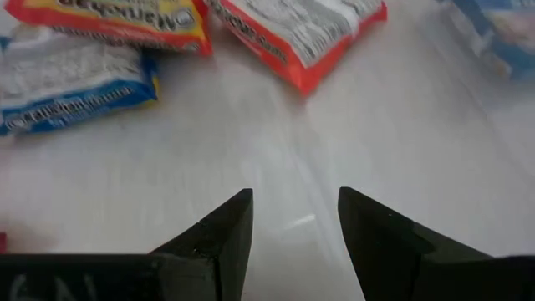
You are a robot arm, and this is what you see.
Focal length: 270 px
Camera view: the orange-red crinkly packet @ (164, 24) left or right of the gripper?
Compared with the jaws, the orange-red crinkly packet @ (164, 24) is off to the left.
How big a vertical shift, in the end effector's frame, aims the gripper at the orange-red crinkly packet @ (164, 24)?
To line the gripper up with the orange-red crinkly packet @ (164, 24) in its own frame, it must move 76 mm up.
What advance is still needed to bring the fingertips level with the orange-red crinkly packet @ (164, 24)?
Measured along the approach axis, the fingertips are short of the orange-red crinkly packet @ (164, 24) by 143 mm.
